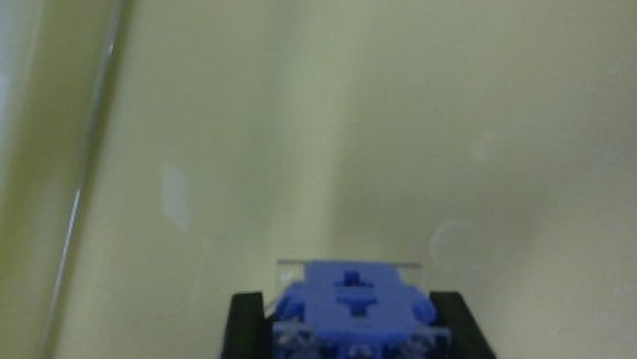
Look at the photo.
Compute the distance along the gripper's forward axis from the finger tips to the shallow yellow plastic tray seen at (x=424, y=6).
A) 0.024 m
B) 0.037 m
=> B
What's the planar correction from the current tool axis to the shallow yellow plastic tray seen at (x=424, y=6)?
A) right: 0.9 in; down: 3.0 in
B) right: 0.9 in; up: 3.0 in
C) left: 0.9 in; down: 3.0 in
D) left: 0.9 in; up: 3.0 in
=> B
